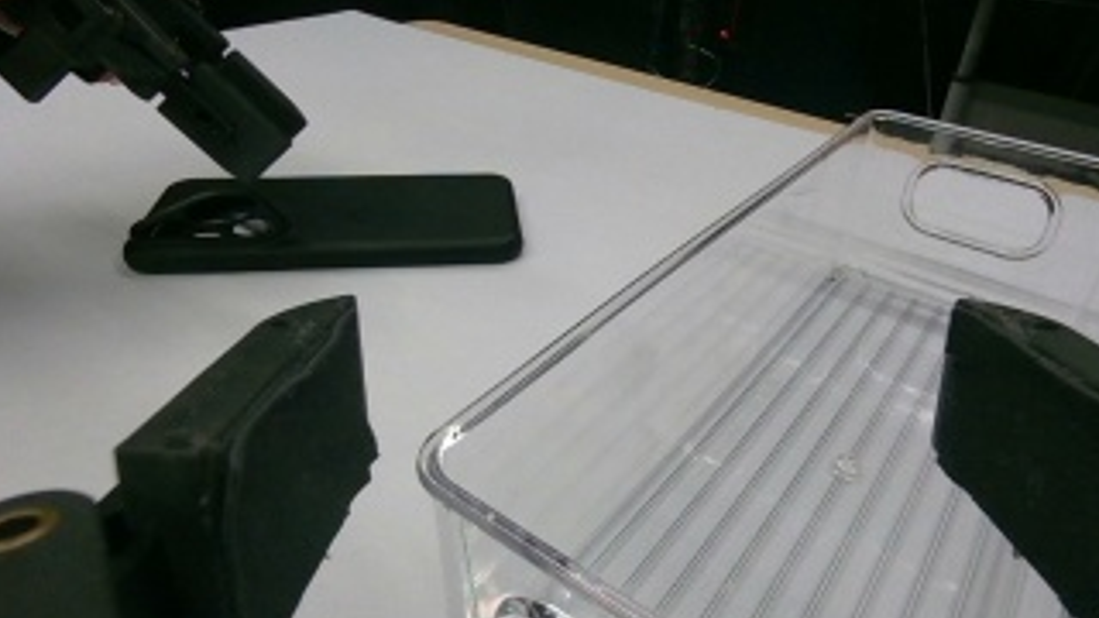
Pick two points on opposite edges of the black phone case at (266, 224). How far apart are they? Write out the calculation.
Physical span ≈ 16.0 cm
Opposite edges: (131, 227), (516, 219)
Span in the image = √((516 - 131)² + (227 - 219)²) = 385 px
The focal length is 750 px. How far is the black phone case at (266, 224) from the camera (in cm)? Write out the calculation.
Distance from the camera = focal length · physical span / span in the image = 750 · 16.0 / 385 = 31.2 cm
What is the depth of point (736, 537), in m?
0.204
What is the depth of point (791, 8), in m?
1.871
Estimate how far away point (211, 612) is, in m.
0.064
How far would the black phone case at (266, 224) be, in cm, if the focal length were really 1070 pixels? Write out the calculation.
Distance from the camera = focal length · physical span / span in the image = 1070 · 16.0 / 385 = 44.5 cm
